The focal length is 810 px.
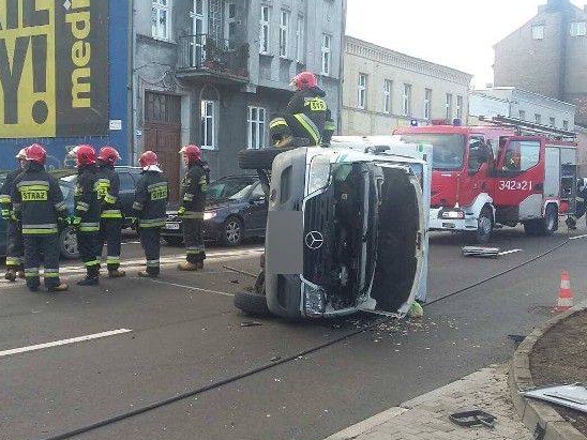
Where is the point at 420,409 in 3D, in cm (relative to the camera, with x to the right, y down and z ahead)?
(93, 139, 605)

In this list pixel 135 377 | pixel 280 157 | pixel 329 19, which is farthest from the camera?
pixel 329 19

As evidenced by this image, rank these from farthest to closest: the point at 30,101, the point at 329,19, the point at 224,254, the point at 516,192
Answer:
the point at 329,19 > the point at 30,101 > the point at 516,192 > the point at 224,254

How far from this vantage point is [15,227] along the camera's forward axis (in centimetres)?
1132

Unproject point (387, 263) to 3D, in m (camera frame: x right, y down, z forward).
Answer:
(1.09, 0.52, 9.64)

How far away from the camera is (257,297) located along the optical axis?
9556 mm

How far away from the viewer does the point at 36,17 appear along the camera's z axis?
1004 inches

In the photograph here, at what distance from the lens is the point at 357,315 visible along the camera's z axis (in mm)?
10020

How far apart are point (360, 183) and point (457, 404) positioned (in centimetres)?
358

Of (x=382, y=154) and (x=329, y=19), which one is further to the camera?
(x=329, y=19)

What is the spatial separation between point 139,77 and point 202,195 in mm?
12302

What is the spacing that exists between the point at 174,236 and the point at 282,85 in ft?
50.2

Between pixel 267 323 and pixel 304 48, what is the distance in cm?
2556

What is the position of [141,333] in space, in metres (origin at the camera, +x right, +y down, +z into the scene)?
(-1.62, 1.22, 8.61)

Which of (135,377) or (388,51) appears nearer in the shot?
(135,377)

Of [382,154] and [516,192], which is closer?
[382,154]

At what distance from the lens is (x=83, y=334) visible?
8.42m

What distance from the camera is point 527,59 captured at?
73660 millimetres

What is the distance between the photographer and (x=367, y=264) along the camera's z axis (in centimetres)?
951

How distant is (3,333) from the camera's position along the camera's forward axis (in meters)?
8.31

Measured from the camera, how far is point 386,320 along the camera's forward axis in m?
9.85

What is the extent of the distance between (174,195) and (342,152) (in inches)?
762

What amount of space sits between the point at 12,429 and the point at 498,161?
16.7 meters
